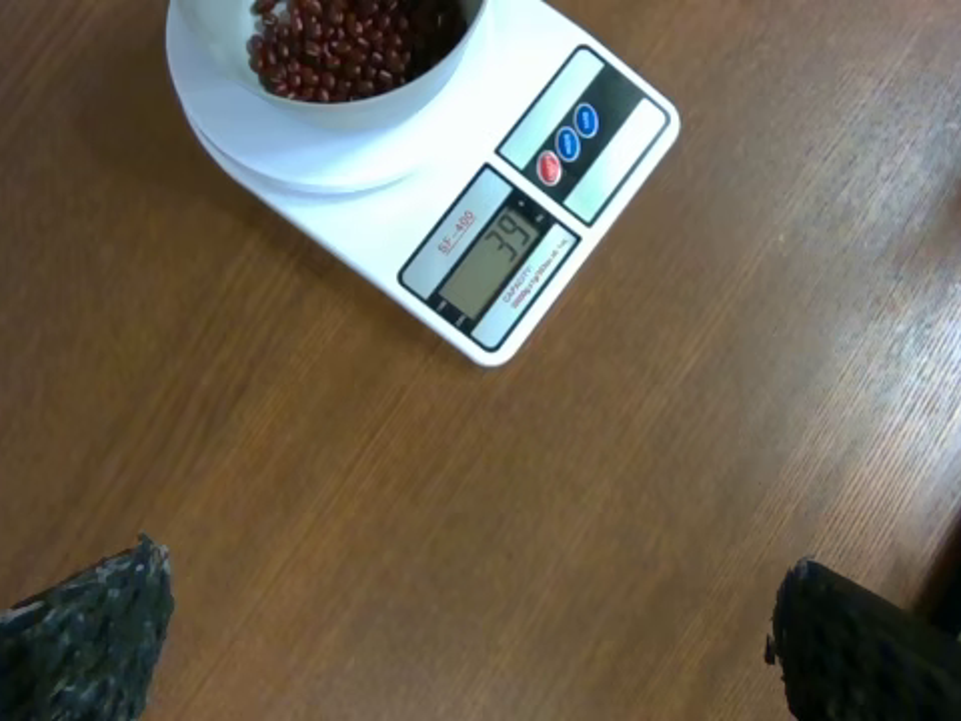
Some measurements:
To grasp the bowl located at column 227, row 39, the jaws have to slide left.
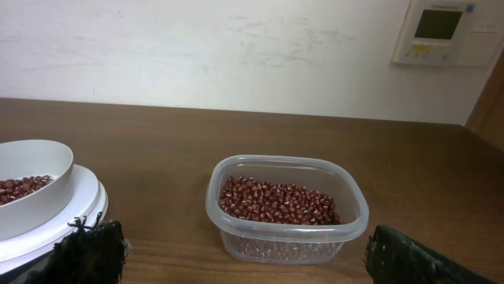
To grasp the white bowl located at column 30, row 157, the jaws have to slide left.
